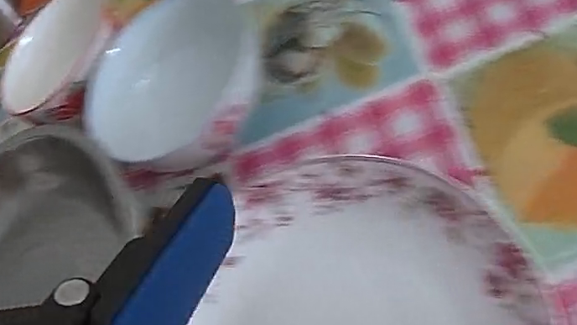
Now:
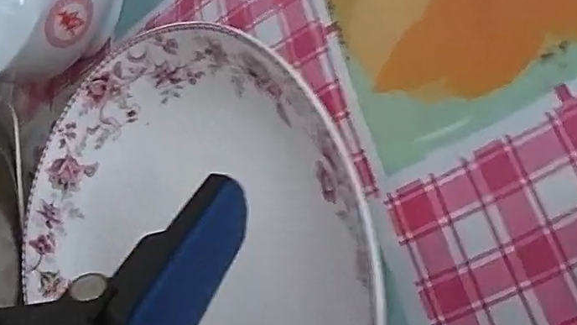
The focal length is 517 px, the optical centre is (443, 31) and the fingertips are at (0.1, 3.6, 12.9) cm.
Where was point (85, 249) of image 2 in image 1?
out of view
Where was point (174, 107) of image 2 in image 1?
[333, 218]
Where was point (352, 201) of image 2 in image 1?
[532, 297]
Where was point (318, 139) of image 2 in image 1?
[496, 254]
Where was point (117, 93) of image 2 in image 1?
[274, 200]
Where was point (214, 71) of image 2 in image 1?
[387, 196]
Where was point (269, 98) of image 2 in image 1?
[442, 222]
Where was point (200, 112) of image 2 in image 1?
[361, 225]
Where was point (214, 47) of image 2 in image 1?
[398, 178]
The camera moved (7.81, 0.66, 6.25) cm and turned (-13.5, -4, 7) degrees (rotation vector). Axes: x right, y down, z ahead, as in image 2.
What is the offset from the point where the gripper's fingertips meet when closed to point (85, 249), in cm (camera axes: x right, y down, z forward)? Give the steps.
In image 1: out of view, so can't triangulate
Depth by eye ≈ 16.9 cm
Right of the camera ≈ -15.5 cm
Down from the camera ≈ 9.4 cm
From the fingertips = (right, down, depth) − fingertips = (-15.5, 9.4, 16.9) − (0.1, 3.6, 12.9) = (-15.6, 5.8, 4.0) cm
Would the fingertips close on that exact spot? no
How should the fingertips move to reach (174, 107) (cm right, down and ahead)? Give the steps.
In image 1: (333, 218)
Lens distortion: too large to triangulate
Depth by eye ≈ 18.0 cm
Right of the camera ≈ -10.5 cm
Down from the camera ≈ 2.9 cm
From the fingertips = (right, down, depth) − fingertips = (-10.5, 2.9, 18.0) − (0.1, 3.6, 12.9) = (-10.6, -0.7, 5.1) cm
Would the fingertips close on that exact spot? no
